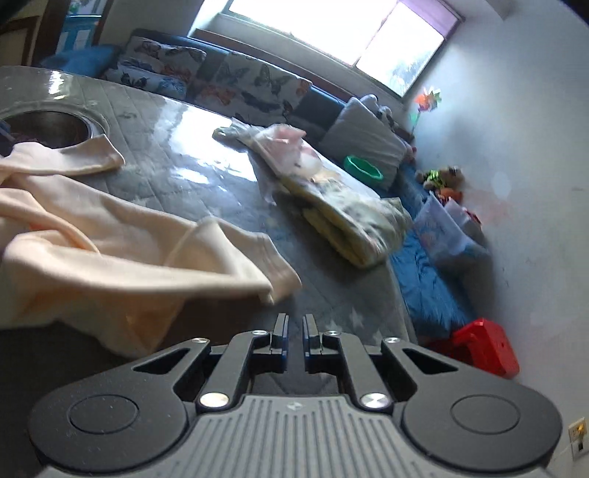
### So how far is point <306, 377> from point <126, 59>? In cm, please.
200.9

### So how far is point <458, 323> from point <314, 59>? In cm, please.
238.6

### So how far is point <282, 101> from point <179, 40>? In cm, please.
89.5

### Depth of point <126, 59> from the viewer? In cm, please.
116.8

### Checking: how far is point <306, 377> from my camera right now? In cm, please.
21.2

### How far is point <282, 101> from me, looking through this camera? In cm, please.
159.0

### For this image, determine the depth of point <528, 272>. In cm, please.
98.2

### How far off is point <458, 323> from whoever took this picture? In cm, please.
102.2

